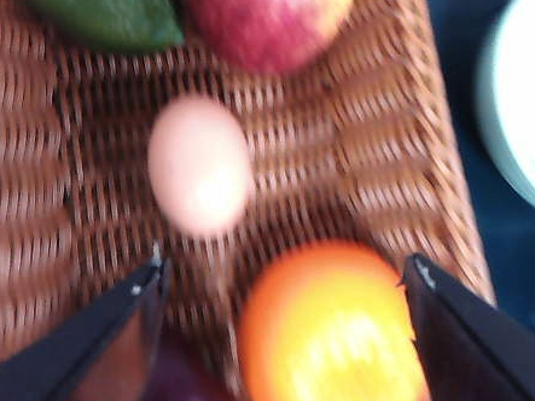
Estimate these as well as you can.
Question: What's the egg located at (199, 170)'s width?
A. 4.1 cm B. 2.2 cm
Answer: A

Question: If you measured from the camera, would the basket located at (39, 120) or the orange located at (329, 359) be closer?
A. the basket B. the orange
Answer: B

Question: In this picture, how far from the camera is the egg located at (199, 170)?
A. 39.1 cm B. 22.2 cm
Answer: B

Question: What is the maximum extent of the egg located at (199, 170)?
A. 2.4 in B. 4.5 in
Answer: A

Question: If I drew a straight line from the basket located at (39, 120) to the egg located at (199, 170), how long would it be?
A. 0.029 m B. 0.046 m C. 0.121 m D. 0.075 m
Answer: D

